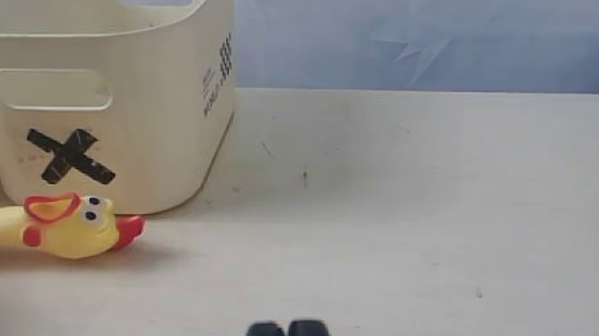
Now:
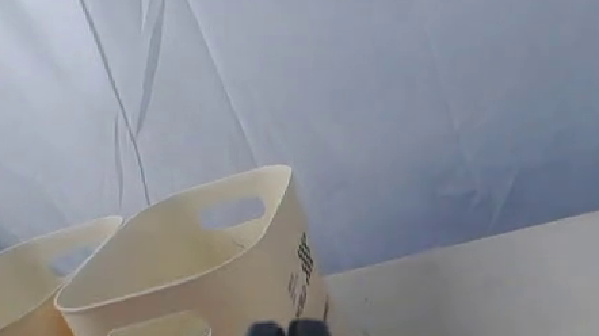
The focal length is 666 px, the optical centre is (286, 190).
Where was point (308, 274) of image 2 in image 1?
[224, 76]
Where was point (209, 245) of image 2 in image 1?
[123, 18]
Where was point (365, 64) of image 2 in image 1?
out of view
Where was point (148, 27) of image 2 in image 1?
out of view
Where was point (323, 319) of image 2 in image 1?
[226, 125]
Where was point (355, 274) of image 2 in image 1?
[268, 92]
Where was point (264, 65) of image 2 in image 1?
out of view
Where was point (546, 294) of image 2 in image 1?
[447, 155]
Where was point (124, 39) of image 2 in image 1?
out of view
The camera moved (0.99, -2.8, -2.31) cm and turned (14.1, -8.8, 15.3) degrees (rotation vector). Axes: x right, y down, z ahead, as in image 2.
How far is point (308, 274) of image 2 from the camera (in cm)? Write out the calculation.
In image 1: (224, 76)
Lens distortion: small
With the camera's turn undone = (224, 76) rotated by (-14.1, 8.8, -15.3) degrees = (320, 246)
Disparity in y = 246 - 274 = -28 px
Pixels from centre = 246 - 190 = 56 px
Depth = (focal length * move down - pixels from centre * move ahead) / disparity = (666 * (-2.8) - 56 * (-2.31)) / (-28) = (-1864.8 - (-129.36)) / (-28) = -1735.44 / (-28) = 62.0 cm
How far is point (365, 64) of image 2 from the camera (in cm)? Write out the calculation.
In image 1: out of view, so can't triangulate
Depth ≈ 76.2 cm
